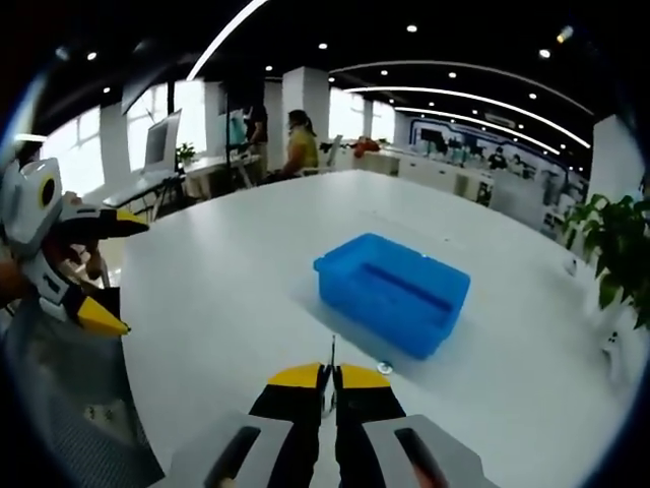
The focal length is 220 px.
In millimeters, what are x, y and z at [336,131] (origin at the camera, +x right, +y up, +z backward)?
(233, 3323, -4890)

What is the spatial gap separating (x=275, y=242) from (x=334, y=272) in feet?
0.662

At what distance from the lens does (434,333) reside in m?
0.167

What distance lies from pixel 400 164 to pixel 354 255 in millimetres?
2654

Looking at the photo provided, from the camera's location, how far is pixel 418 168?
2.323 metres

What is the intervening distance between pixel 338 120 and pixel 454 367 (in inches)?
232.93

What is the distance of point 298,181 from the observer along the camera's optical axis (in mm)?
831

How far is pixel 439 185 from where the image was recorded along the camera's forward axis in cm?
222.9

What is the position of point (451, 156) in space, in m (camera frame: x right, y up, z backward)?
(3.065, 2.563, -4.242)

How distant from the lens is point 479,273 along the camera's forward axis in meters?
0.324

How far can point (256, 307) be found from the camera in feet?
0.836

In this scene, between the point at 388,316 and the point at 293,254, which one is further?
the point at 293,254

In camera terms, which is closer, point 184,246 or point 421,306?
point 421,306

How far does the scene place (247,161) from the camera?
6.454ft

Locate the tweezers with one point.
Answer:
(331, 354)

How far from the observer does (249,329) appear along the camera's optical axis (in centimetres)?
22.5

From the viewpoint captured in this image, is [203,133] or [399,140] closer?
[203,133]

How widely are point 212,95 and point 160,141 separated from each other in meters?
4.215
